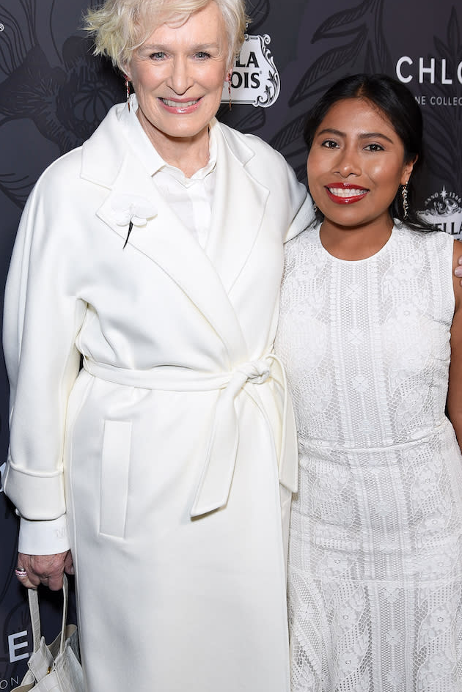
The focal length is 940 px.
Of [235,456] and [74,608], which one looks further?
[74,608]

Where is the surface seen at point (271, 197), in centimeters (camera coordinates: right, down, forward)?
(8, -30, 188)

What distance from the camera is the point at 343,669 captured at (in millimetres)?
1847

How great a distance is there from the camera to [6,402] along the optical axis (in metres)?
1.95

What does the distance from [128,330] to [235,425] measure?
0.26 metres

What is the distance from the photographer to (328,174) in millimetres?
1762

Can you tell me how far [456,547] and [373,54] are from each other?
4.04ft

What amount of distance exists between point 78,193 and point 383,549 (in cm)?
89

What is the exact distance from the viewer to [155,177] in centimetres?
175

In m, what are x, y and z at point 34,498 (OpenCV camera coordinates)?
(-0.37, 0.29, 1.74)

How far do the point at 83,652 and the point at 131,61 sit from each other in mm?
1109

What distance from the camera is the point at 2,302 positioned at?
193cm

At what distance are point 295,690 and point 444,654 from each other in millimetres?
311

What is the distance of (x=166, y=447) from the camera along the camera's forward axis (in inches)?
65.7

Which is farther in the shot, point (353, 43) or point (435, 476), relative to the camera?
point (353, 43)

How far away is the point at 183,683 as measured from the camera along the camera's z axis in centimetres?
174

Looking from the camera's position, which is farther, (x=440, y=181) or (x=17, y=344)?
(x=440, y=181)

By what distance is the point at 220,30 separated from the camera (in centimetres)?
168

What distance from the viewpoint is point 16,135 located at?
1867 millimetres

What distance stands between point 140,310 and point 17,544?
2.27 feet

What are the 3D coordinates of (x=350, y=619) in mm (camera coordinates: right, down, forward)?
(239, 545, 1838)
